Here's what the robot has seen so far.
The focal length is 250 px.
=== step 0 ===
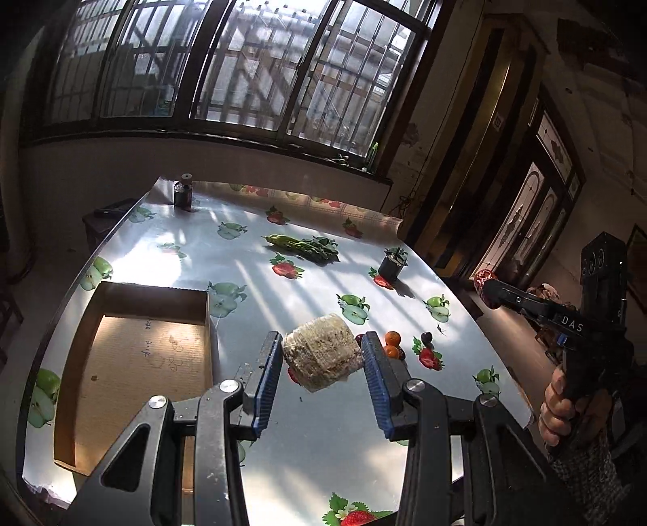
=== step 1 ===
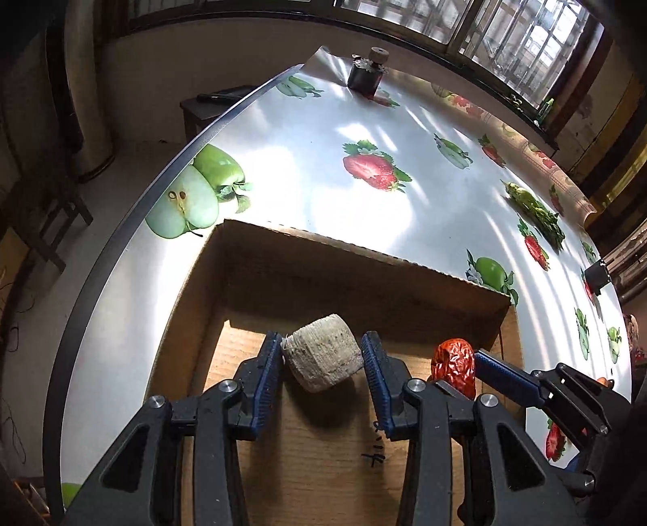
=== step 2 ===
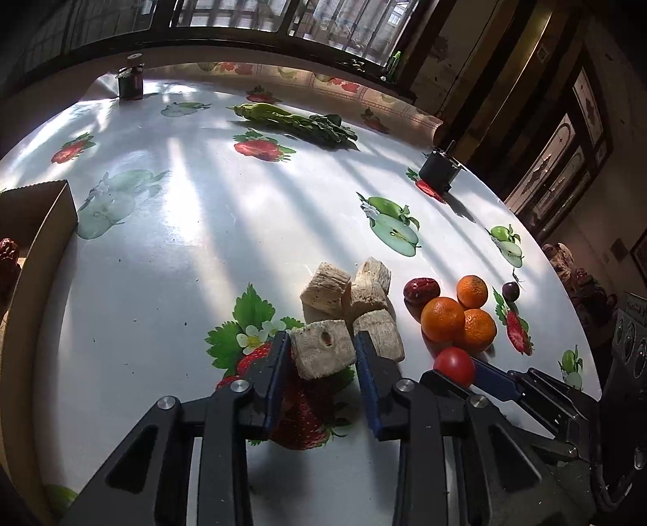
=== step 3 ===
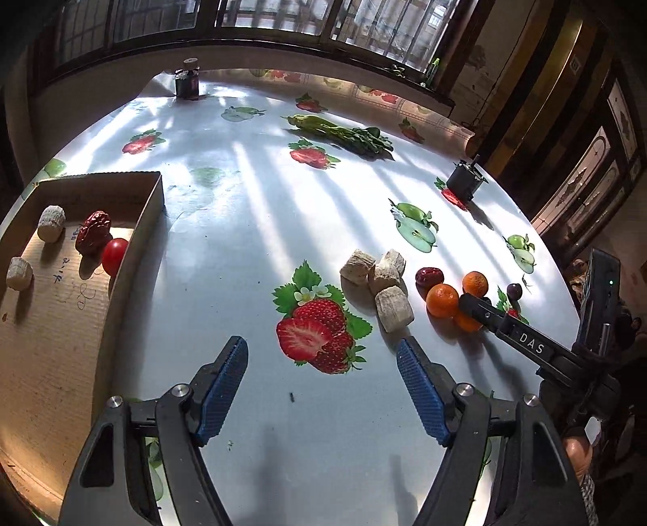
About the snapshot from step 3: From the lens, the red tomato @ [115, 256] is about 6 inches away.
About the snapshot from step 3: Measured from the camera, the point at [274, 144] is 13 inches away.
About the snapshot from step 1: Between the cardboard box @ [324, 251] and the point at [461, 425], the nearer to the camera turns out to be the point at [461, 425].
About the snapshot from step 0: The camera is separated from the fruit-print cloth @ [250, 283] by 19 inches.
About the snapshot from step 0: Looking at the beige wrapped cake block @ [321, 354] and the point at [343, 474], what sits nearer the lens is the beige wrapped cake block @ [321, 354].
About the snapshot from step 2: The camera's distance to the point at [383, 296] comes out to 6 inches.
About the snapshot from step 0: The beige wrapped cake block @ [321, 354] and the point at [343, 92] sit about 64 inches from each other.
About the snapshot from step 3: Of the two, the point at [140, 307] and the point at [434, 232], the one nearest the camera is the point at [140, 307].
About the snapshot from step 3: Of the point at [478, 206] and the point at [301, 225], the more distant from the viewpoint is the point at [478, 206].
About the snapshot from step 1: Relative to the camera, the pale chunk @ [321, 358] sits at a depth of 4 inches.
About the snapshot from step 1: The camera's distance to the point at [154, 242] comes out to 5 inches.
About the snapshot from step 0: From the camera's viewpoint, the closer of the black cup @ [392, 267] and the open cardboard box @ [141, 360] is the open cardboard box.
